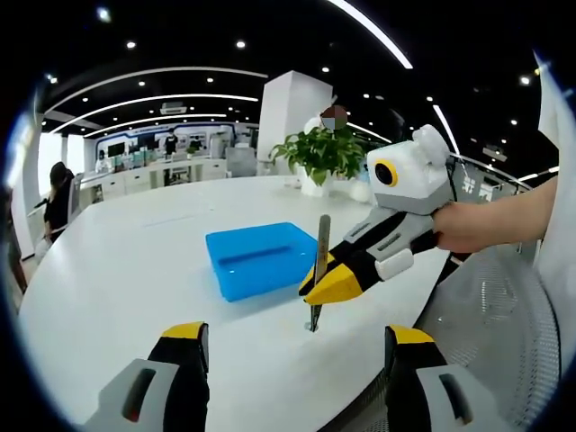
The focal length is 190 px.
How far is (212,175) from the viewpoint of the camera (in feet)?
7.968

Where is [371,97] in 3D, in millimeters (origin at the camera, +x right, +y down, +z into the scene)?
(1511, -2841, 2968)

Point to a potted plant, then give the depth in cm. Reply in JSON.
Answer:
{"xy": [319, 157], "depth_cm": 69.9}

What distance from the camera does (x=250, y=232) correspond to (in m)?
0.337

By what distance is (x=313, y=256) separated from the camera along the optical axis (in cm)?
28.7

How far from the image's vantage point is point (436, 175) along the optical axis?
129 millimetres

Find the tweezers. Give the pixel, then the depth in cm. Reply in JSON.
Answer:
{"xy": [321, 256], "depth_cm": 15.9}

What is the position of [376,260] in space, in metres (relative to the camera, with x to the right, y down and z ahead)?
(0.063, 0.021, 0.142)

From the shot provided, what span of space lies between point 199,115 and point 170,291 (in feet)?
17.239

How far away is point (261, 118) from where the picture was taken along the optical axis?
3.170m

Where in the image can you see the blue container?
[256,259]

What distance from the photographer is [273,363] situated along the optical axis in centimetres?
16.6

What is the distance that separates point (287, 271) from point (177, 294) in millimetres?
173

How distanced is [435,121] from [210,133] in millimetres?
5499

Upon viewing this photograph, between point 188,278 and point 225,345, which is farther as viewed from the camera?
point 188,278

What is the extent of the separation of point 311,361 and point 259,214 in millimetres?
452

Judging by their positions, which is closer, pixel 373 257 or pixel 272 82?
pixel 373 257

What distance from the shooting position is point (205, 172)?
237.6cm

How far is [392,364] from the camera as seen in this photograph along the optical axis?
66 mm

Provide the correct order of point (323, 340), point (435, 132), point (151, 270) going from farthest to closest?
point (151, 270) → point (323, 340) → point (435, 132)
